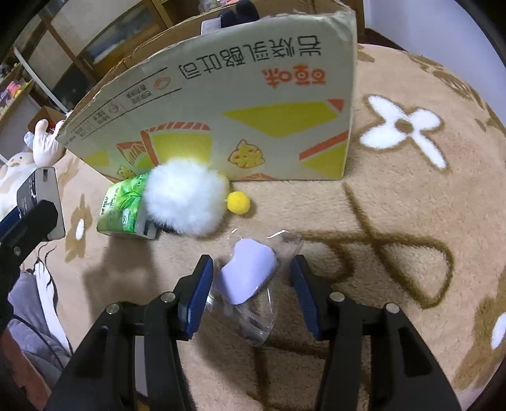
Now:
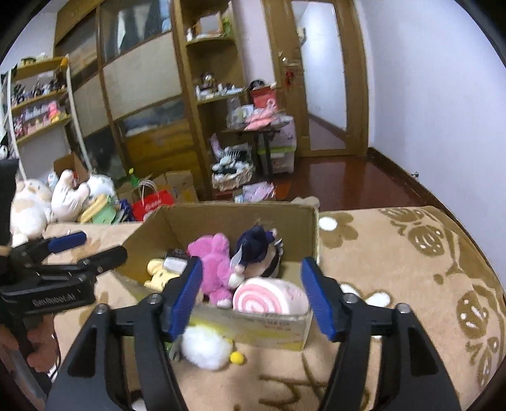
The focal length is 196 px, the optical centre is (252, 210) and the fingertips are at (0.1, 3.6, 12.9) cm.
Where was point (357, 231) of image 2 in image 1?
[372, 57]
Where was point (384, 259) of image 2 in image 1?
[414, 82]
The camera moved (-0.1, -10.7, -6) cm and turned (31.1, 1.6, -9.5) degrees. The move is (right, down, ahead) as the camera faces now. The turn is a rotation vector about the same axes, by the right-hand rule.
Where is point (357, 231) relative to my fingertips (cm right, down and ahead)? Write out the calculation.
In image 1: (372, 57)
Lens distortion: too large to triangulate
Depth ≈ 31.5 cm
Right of the camera ≈ 18.9 cm
Down from the camera ≈ 3.9 cm
Offset = (right, down, depth) - fingertips = (18.9, 3.9, 31.5) - (0.1, 3.6, 12.9) = (18.8, 0.3, 18.6) cm
Between the fingers? no
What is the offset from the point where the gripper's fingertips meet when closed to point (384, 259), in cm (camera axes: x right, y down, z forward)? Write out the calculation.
In image 1: (414, 82)
Lens distortion: too large to triangulate
Depth ≈ 25.1 cm
Right of the camera ≈ 20.9 cm
Down from the camera ≈ 7.8 cm
Offset = (right, down, depth) - fingertips = (20.9, 7.8, 25.1) - (0.1, 3.6, 12.9) = (20.8, 4.2, 12.2) cm
Between the fingers? no
